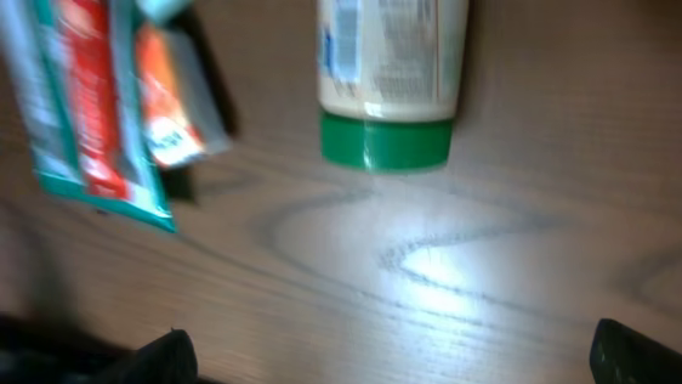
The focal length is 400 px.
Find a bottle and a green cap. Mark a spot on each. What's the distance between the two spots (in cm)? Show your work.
Bottle: pixel (392, 40), depth ~ 15.8 cm
Green cap: pixel (368, 145), depth ~ 17.7 cm
Gap across the image ~ 4.0 cm
Depth gap = 17.7 - 15.8 = 1.9 cm
Total distance = sqrt(gap across the image**2 + depth gap**2) = sqrt(4.0**2 + 1.9**2) = 4.4 cm
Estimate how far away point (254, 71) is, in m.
0.246
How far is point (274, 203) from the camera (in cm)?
27.4
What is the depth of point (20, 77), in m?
0.272
